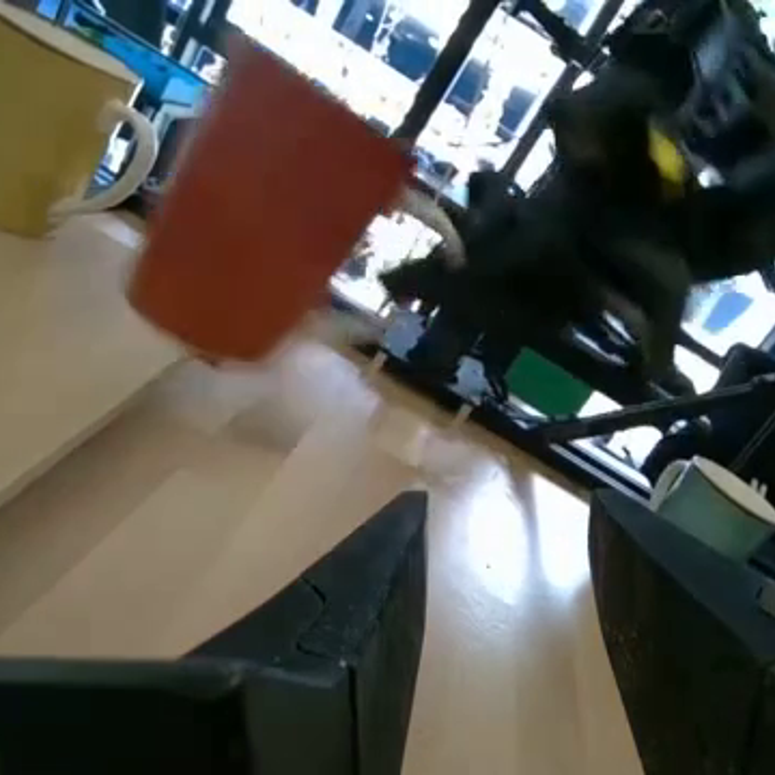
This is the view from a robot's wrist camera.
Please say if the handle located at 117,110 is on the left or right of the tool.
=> I'm going with left.
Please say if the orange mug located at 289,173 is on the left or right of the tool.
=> I'm going with left.
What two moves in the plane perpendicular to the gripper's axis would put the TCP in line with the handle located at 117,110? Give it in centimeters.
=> Go 20.7 centimeters left and 7.4 centimeters up.
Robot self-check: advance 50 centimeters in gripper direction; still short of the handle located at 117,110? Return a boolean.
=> False
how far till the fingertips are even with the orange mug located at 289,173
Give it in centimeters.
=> Roughly 19.7 centimeters ahead of the tips.
